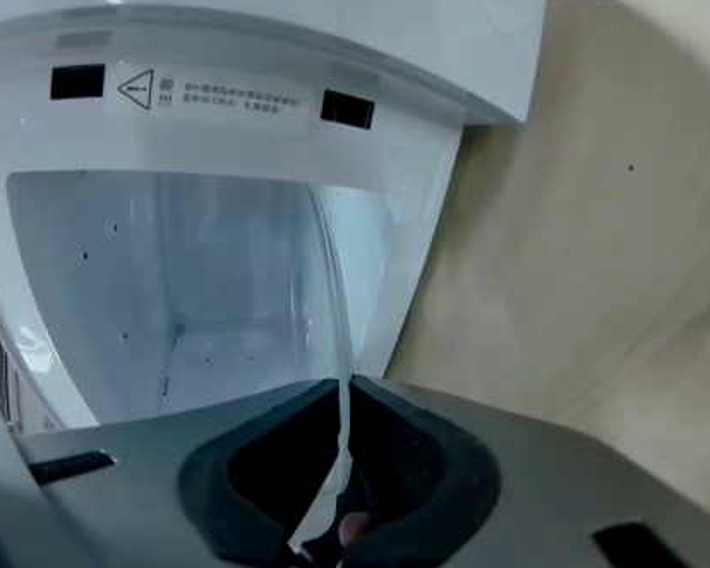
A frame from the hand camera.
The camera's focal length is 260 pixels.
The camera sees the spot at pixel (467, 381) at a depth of sixteen centimetres.
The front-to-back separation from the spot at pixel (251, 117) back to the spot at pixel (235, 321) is thirty centimetres.
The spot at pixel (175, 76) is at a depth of six centimetres.
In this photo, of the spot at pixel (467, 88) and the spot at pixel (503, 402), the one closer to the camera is the spot at pixel (467, 88).
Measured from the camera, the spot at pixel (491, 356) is fourteen centimetres away.
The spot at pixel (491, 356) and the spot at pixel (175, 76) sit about nineteen centimetres from each other.
